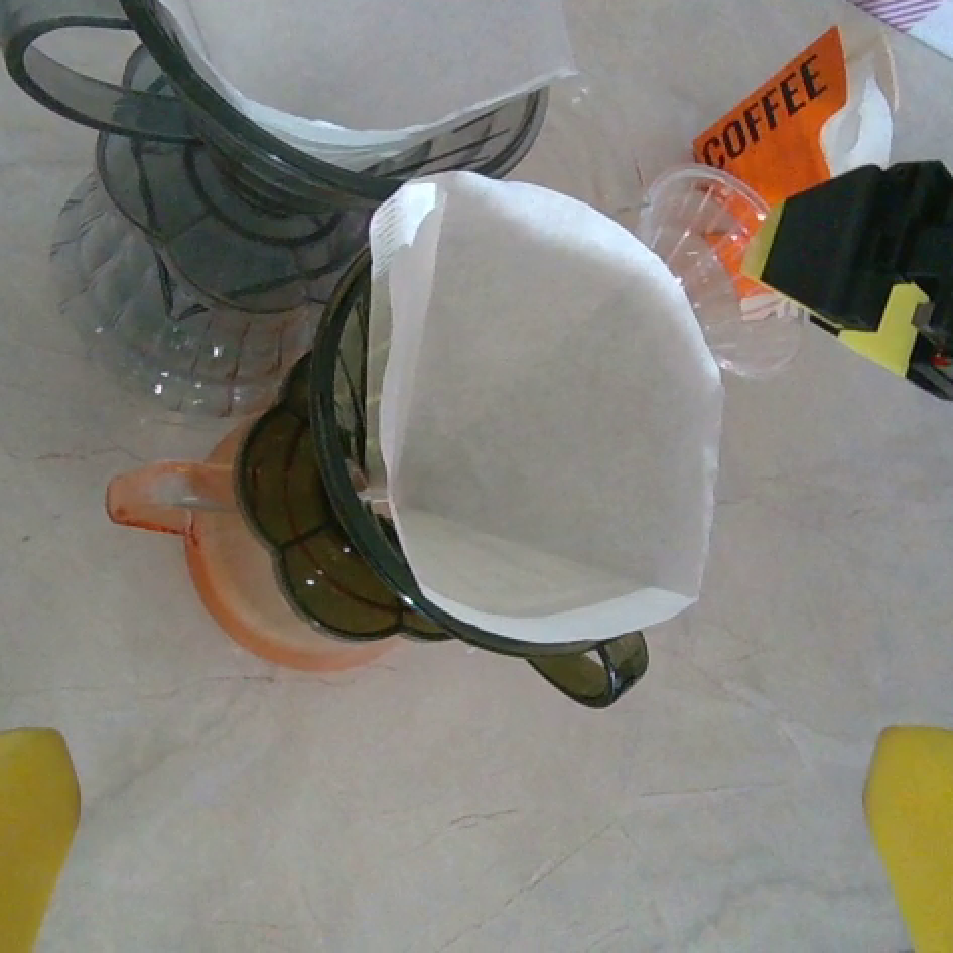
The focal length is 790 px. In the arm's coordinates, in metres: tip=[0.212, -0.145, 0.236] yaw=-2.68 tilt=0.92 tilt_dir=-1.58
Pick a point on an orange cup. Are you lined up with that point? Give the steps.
Orange cup: pixel (234, 591)
Going straight down, the gripper lands at: (143, 755)
Offset right in the picture ≈ 0.023 m
Offset up in the picture ≈ 0.057 m
Picture right, in the arm's axes = (cos(yaw), sin(yaw)) = (cos(-2.68), sin(-2.68)) = (-0.895, -0.445)
Picture up, in the arm's axes = (-sin(yaw), cos(yaw)) = (0.445, -0.895)
Move = offset right × picture right + offset up × picture up = 0.023 × (-0.895, -0.445) + 0.057 × (0.445, -0.895) = (0.005, -0.061) m
Goal = tip + move = (0.212, -0.145) + (0.005, -0.061) = (0.217, -0.206) m
Length of the move = √(0.005² + (-0.061)²) = 0.061 m
Lined up (within 0.02 m)? 0.061 ≥ 0.02, so no
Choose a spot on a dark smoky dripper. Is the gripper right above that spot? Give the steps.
Dark smoky dripper: pixel (305, 520)
Going straight down, the gripper lands at: (143, 755)
Offset right in the picture ≈ 0.022 m
Offset up in the picture ≈ 0.064 m
Picture right, in the arm's axes = (cos(yaw), sin(yaw)) = (cos(-2.68), sin(-2.68)) = (-0.895, -0.445)
Picture up, in the arm's axes = (-sin(yaw), cos(yaw)) = (0.445, -0.895)
Move = offset right × picture right + offset up × picture up = 0.022 × (-0.895, -0.445) + 0.064 × (0.445, -0.895) = (0.009, -0.067) m
Goal = tip + move = (0.212, -0.145) + (0.009, -0.067) = (0.221, -0.212) m
Length of the move = √(0.009² + (-0.067)²) = 0.068 m
Lined up (within 0.02 m)? 0.068 ≥ 0.02, so no
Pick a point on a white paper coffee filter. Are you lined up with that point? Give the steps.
White paper coffee filter: pixel (557, 420)
Going straight down, the gripper lands at: (143, 755)
Offset right in the picture ≈ 0.072 m
Offset up in the picture ≈ 0.087 m
Picture right, in the arm's axes = (cos(yaw), sin(yaw)) = (cos(-2.68), sin(-2.68)) = (-0.895, -0.445)
Picture up, in the arm's axes = (-sin(yaw), cos(yaw)) = (0.445, -0.895)
Move = offset right × picture right + offset up × picture up = 0.072 × (-0.895, -0.445) + 0.087 × (0.445, -0.895) = (-0.026, -0.110) m
Goal = tip + move = (0.212, -0.145) + (-0.026, -0.110) = (0.186, -0.255) m
Length of the move = √((-0.026)² + (-0.110)²) = 0.113 m
Lined up (within 0.02 m)? 0.113 ≥ 0.02, so no
